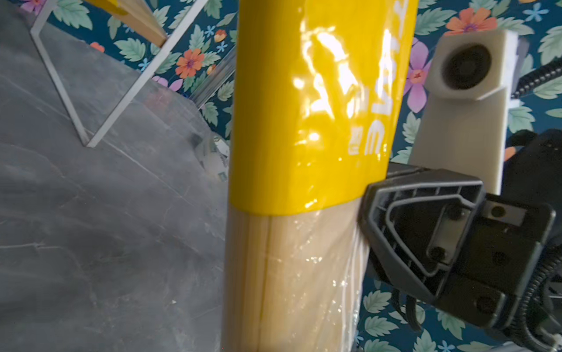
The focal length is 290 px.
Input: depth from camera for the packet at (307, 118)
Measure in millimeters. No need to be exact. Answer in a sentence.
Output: It's 90 millimetres away.
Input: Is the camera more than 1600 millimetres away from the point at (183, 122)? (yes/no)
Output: No.
